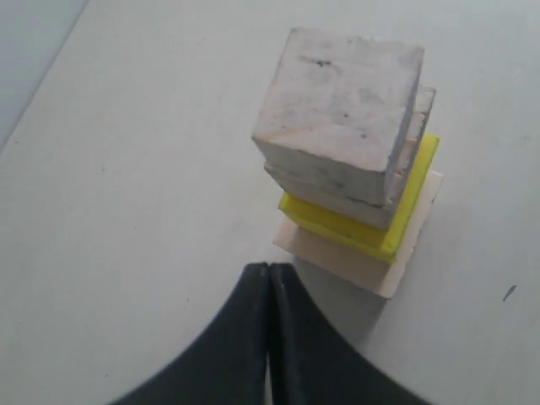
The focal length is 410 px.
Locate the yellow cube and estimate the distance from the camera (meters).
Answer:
[405,215], 0.189 meters

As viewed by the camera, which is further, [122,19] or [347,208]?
[122,19]

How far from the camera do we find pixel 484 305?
29.5 cm

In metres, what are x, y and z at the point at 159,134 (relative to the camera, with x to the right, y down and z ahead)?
(-0.105, -0.047, 0.398)

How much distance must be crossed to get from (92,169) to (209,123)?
4.92 inches

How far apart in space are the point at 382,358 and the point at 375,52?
0.833 feet

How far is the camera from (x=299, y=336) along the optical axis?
79 mm

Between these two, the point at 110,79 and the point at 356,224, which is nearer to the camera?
the point at 356,224

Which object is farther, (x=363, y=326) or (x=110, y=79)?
(x=110, y=79)

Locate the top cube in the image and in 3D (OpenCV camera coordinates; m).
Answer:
(337, 105), at (0.019, -0.021, 0.113)

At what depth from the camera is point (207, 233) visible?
1.180 feet

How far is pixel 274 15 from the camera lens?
400mm

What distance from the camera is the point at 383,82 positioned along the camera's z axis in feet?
0.364

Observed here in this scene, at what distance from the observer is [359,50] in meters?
0.115

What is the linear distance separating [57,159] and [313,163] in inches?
14.76

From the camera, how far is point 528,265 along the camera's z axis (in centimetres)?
29.5

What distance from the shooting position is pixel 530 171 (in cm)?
31.1

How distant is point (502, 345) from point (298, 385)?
0.932ft

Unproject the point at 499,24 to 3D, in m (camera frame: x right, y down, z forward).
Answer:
(0.189, -0.130, 0.344)
